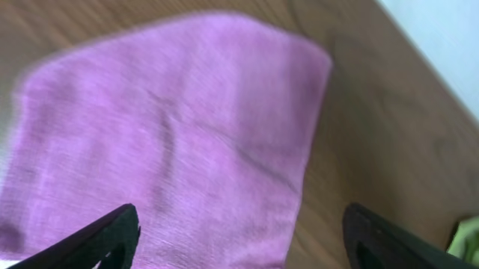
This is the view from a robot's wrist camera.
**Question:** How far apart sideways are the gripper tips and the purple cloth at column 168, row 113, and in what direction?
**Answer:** Something like 7 cm left.

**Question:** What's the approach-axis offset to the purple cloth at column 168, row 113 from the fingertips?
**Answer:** 17 cm forward.

